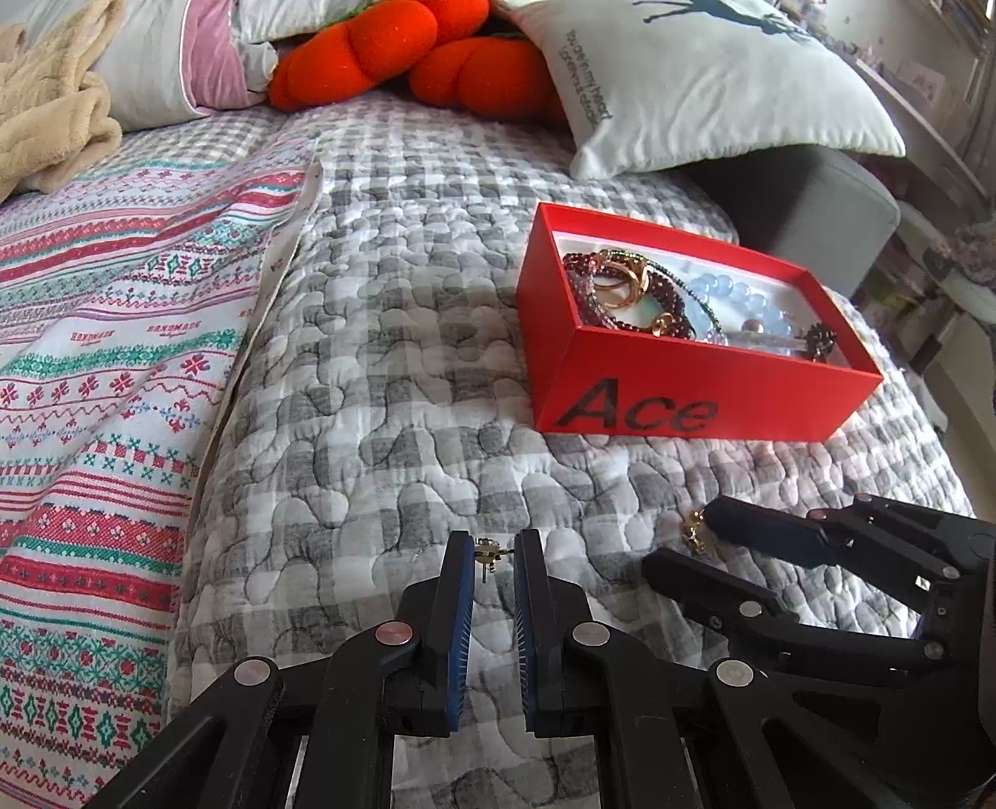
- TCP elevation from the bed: 2.1 centimeters
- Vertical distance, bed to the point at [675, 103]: 10.9 centimeters
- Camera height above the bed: 14.1 centimeters
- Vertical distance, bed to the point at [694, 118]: 10.1 centimeters
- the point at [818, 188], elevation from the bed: 9.5 centimeters
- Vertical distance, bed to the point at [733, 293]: 4.4 centimeters
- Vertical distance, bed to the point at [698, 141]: 7.9 centimeters
